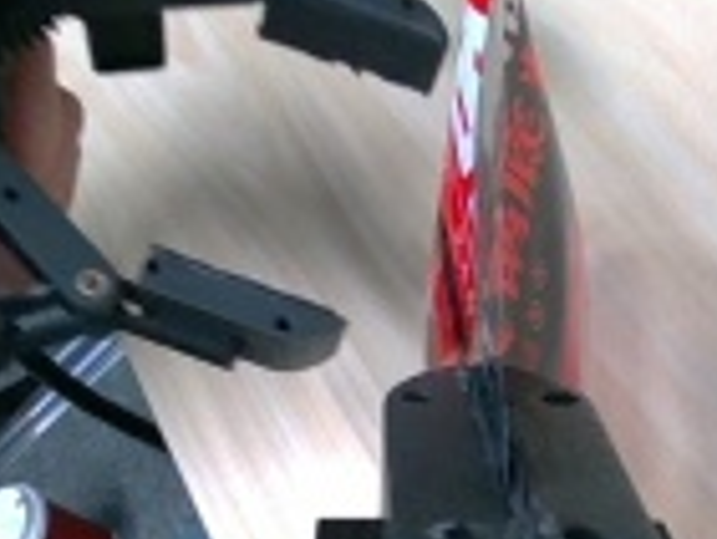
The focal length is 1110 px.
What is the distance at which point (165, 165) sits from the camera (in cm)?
36.2

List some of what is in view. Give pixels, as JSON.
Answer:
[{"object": "packet", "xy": [505, 144]}]

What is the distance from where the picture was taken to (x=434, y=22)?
24.2 centimetres

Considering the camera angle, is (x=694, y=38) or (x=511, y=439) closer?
(x=511, y=439)

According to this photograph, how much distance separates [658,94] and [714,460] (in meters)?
0.09

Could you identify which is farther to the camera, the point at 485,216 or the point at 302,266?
the point at 302,266

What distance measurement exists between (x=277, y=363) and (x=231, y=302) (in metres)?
0.01

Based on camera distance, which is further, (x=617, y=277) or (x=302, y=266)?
(x=302, y=266)

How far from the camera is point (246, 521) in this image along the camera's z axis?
28.1 cm

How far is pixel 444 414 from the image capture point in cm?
10.3

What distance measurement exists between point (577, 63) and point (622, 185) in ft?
0.13

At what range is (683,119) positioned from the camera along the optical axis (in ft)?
0.84

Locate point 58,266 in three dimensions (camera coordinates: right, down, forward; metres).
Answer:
(-0.055, 0.000, 0.205)

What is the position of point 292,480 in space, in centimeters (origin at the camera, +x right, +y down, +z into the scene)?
(-1.7, 5.4, 27.8)

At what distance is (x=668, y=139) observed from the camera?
256mm

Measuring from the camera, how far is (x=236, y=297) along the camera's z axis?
207 mm

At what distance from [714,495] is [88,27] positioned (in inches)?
6.70

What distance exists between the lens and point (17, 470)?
4.553ft
